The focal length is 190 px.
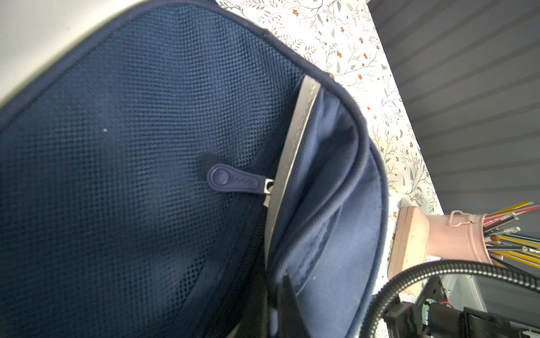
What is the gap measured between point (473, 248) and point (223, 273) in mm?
502

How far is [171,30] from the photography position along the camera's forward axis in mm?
100

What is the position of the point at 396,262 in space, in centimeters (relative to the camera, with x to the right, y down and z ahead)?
(25.2, 17.3, 37.6)

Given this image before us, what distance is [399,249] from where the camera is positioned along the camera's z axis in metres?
0.386

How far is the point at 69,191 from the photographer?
0.079 m

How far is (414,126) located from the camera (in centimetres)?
59.0

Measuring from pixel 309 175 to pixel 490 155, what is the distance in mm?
664

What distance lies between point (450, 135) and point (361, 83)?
317 millimetres

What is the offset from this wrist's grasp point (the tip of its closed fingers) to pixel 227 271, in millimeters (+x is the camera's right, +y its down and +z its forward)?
(-23, 3, 13)

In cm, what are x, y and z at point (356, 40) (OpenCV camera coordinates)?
(21.7, -30.2, 47.5)

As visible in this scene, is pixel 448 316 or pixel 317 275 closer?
pixel 317 275

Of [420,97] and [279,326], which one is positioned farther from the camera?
[420,97]

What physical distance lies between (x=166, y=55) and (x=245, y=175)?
0.234ft

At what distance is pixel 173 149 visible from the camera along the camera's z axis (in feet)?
0.310

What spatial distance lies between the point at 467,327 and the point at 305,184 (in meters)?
0.488

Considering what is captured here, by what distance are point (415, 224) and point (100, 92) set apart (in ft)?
1.720

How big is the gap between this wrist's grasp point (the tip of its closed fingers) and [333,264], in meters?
0.034

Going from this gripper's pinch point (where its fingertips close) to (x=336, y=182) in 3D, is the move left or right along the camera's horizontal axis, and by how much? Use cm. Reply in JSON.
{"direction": "right", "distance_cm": 3.4}

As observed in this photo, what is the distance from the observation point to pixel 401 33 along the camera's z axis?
21.51 inches

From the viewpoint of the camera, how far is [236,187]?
0.104m

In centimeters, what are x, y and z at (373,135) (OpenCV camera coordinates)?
(24.1, -7.3, 43.9)

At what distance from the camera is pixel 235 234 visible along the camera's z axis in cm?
10.8

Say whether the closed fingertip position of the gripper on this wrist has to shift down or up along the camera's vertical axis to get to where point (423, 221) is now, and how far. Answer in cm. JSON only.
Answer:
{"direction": "down", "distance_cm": 5.9}

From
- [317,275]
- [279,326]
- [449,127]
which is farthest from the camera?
[449,127]

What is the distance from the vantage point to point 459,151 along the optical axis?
527 mm

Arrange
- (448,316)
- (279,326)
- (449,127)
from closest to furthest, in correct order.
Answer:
1. (279,326)
2. (448,316)
3. (449,127)
